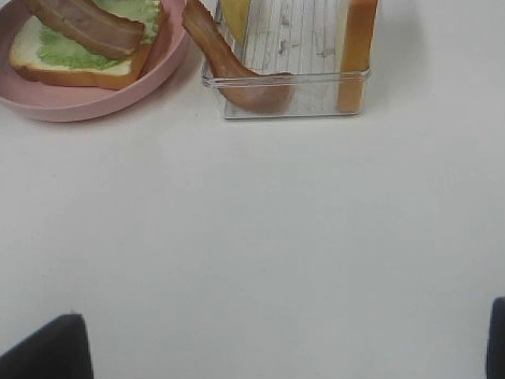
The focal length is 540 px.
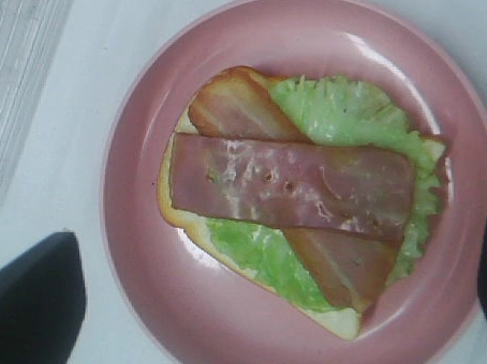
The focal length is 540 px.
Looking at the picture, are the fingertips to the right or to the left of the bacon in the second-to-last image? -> Right
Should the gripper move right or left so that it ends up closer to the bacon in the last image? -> Right
